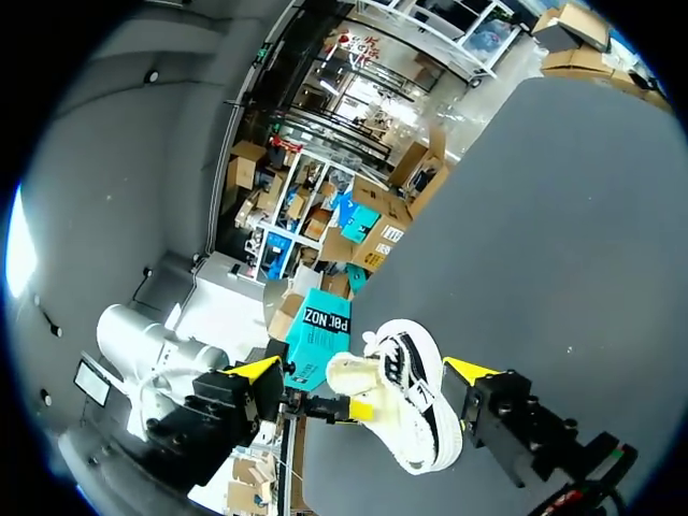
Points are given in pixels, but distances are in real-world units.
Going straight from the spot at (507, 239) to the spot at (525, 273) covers 6.3 cm.
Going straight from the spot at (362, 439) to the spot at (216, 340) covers 333.3 cm.
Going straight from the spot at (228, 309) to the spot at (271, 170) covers 226.4 cm.
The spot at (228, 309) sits 320.2 cm from the camera.
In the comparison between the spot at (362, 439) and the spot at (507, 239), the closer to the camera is the spot at (507, 239).
